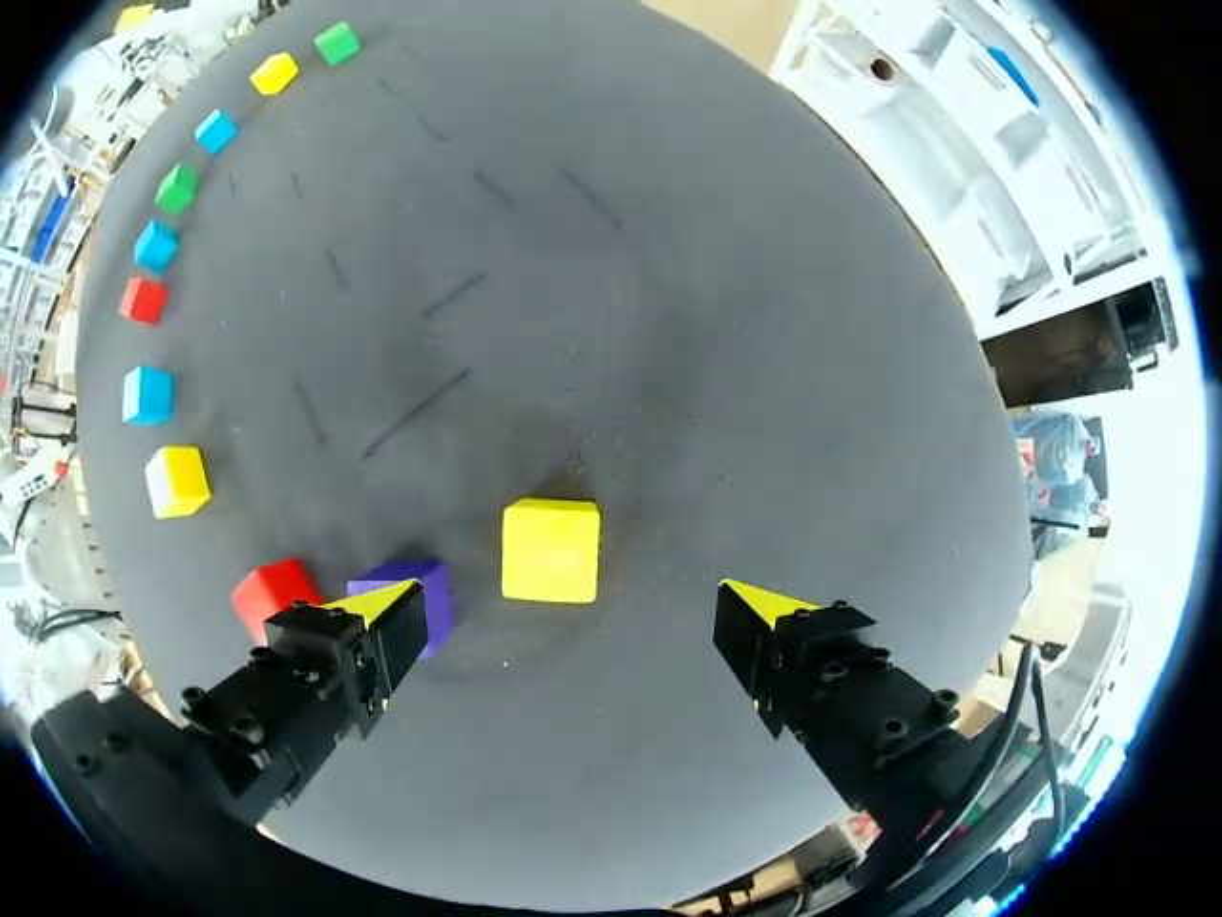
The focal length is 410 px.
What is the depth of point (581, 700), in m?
0.15
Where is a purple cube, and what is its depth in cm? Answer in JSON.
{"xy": [430, 572], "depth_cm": 13.6}
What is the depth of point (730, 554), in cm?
15.5
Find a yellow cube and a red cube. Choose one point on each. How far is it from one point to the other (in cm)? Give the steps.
Yellow cube: pixel (548, 535), depth ≈ 12.4 cm
Red cube: pixel (281, 583), depth ≈ 13.1 cm
Difference across the image ≈ 12.5 cm
Depth difference = 13.1 - 12.4 = 0.7 cm
Straight-line distance = sqrt(difference across the image^2 + depth difference^2) = sqrt(12.5^2 + 0.7^2) = 12.5 cm
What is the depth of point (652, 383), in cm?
15.7
